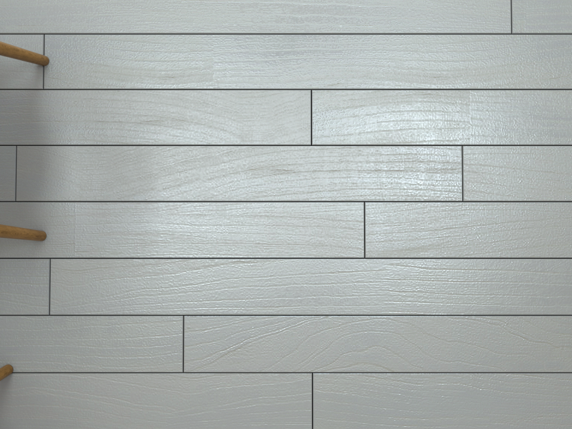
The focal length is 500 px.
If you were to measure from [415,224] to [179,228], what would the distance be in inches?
21.5

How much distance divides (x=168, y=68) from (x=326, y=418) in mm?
886

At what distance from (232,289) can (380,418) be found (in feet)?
1.47

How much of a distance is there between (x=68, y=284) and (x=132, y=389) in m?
0.28

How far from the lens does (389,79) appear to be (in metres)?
1.16

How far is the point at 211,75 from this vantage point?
116 cm

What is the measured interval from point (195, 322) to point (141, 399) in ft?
0.70

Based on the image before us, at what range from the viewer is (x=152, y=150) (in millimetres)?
1151

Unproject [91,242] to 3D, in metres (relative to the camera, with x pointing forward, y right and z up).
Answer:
(1.14, -0.45, -0.10)

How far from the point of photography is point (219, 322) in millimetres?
1139

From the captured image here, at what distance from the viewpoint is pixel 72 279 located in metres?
1.14

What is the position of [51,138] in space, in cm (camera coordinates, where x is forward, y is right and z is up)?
(115, -55, 14)

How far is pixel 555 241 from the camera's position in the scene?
1.14 metres

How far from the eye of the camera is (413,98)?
3.79 ft

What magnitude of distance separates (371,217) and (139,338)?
0.60 m

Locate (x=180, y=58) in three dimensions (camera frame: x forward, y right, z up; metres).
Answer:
(1.16, -0.25, 0.33)

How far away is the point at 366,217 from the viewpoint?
1.15 metres

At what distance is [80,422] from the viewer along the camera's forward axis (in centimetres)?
113
